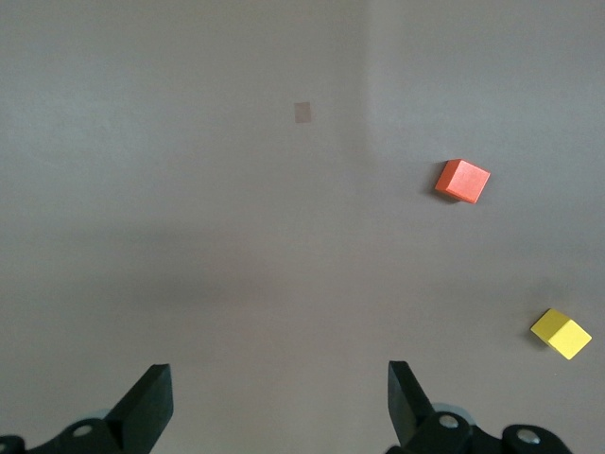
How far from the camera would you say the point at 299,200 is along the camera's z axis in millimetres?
569

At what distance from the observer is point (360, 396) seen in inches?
24.52

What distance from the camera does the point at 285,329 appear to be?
23.72 inches

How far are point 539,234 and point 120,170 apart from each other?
2.179 ft

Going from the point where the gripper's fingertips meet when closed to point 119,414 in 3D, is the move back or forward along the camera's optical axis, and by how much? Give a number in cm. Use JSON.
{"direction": "back", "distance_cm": 5.2}

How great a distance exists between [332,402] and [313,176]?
1.258 ft

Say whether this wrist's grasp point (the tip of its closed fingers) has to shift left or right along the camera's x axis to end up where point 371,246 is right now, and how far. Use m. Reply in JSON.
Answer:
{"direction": "right", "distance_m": 0.114}

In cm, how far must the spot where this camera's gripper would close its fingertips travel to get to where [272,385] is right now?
49.8

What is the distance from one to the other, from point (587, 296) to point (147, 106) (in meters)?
0.759

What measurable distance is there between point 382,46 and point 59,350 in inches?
27.88

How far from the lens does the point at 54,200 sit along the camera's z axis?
0.567 m

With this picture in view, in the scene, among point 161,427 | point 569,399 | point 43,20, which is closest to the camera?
point 161,427

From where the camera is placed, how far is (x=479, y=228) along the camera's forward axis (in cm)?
57.7

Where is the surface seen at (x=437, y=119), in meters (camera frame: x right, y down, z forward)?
(0.199, -0.168, 0.550)

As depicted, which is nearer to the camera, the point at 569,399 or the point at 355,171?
the point at 355,171

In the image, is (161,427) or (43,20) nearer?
(161,427)

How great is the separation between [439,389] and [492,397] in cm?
9.6

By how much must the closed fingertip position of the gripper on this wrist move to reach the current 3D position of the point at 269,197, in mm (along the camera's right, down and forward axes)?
(-45, -115, 404)

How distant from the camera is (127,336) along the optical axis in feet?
1.981

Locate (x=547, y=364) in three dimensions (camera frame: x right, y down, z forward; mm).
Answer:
(411, 226, 615)

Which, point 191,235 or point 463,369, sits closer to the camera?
point 191,235

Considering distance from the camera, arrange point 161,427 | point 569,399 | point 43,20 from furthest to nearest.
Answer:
point 569,399 > point 43,20 > point 161,427

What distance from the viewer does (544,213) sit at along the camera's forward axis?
574 mm

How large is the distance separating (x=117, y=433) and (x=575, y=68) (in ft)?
2.282

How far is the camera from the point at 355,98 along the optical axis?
54.5 cm

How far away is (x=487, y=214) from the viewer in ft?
1.882

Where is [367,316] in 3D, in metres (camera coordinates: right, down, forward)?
(0.101, 0.139, 0.599)
